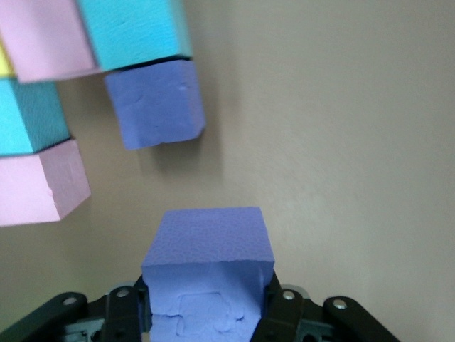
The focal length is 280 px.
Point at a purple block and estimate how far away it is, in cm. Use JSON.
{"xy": [155, 97], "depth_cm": 20.8}
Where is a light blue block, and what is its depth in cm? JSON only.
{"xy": [131, 32], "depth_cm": 18.9}
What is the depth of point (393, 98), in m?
0.26
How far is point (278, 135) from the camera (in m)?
0.27
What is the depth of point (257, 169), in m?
0.28
